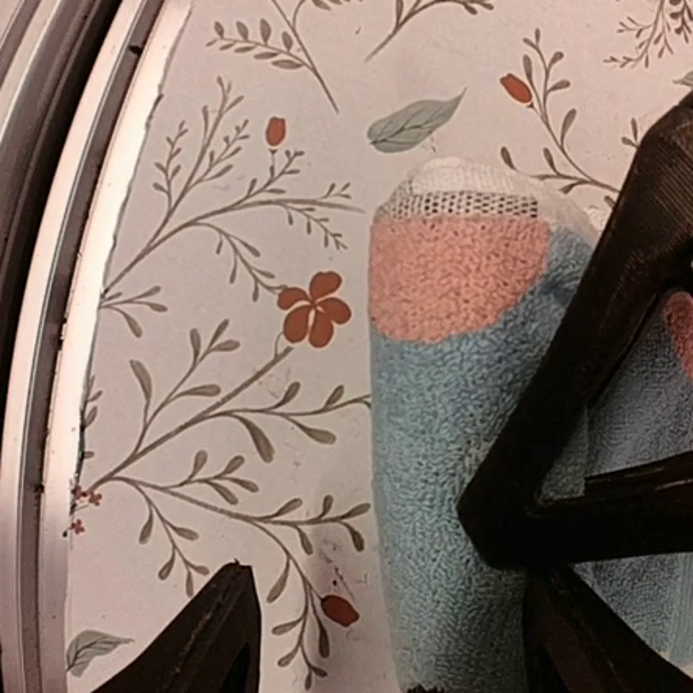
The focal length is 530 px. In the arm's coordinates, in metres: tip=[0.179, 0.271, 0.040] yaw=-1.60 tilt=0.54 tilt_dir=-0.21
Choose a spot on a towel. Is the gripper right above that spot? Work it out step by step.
Towel: at (480, 248)
Going straight down, the gripper lands at: (389, 580)
Gap right in the image ≈ 0.016 m
Gap up in the image ≈ 0.063 m
Image right, in the arm's axes = (cos(yaw), sin(yaw)) = (cos(-1.60), sin(-1.60)) = (-0.029, -1.000)
Image up, in the arm's axes = (-sin(yaw), cos(yaw)) = (1.000, -0.029)
Move = gap right × image right + gap up × image up = 0.016 × (-0.029, -1.000) + 0.063 × (1.000, -0.029) = (0.063, -0.018) m
Target = tip + move = (0.179, 0.271) + (0.063, -0.018) = (0.242, 0.253) m
Distance to move = √(0.063² + (-0.018)²) = 0.066 m
Lined up (within 0.02 m)? 0.066 ≥ 0.02, so no
